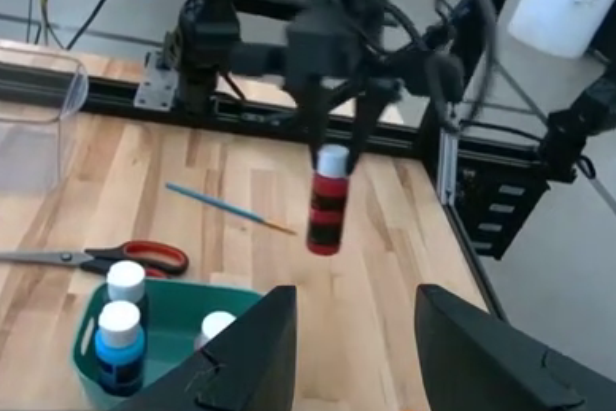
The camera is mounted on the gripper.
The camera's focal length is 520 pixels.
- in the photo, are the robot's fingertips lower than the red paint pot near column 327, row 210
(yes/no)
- Yes
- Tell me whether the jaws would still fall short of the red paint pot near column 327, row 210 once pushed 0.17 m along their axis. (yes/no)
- Yes
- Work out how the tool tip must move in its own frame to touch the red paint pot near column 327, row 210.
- Right 0.002 m, down 0.098 m and forward 0.337 m
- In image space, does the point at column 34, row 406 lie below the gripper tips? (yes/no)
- Yes
